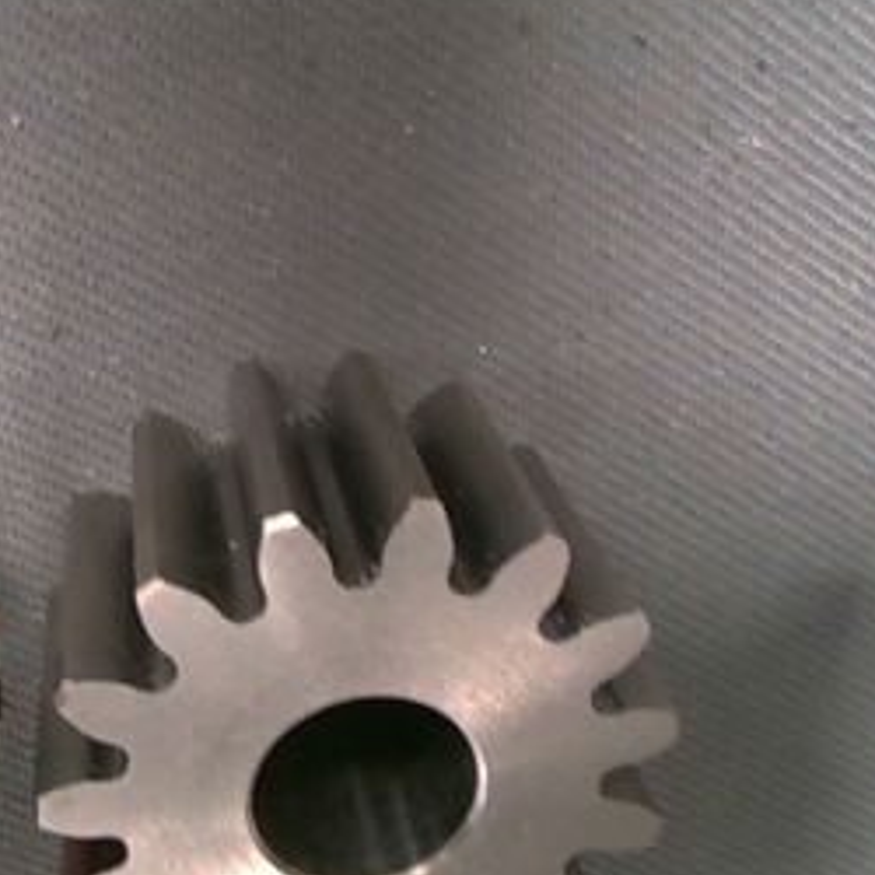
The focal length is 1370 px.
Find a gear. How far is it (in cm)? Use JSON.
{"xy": [386, 649], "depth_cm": 8.2}
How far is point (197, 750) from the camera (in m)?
0.082
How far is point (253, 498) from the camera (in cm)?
8.5
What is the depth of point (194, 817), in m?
0.084
